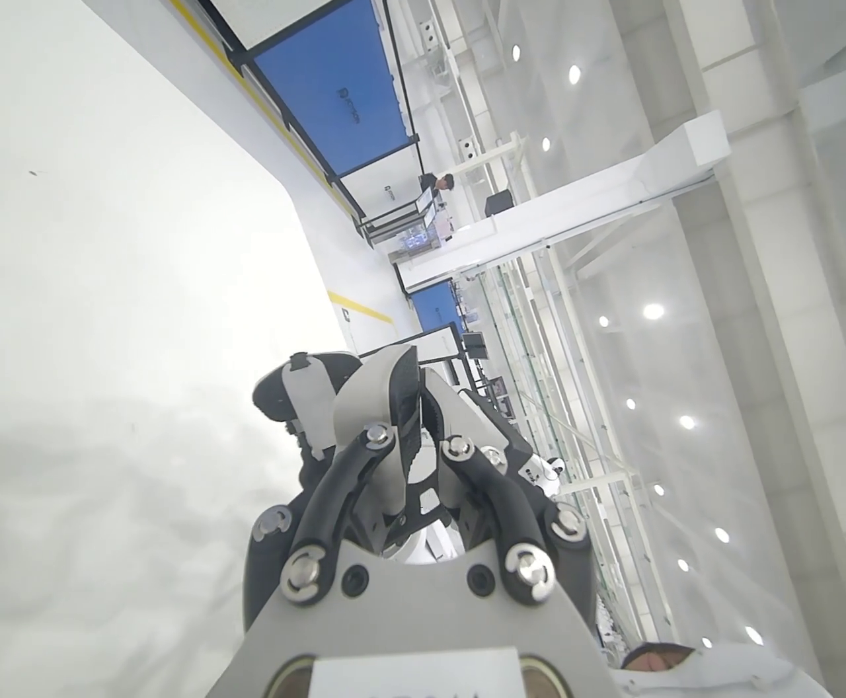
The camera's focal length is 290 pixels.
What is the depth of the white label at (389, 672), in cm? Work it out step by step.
Physical size ≈ 3.3 cm
Opposite edges: (312, 672), (520, 672)
Size in pixels = 520 - 312 = 208 px
Distance = focal length × physical size / size in pixels = 290 × 3.3 / 208 = 4.6 cm
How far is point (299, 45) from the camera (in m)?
1.89
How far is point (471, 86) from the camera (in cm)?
401.2
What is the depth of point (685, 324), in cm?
280.7
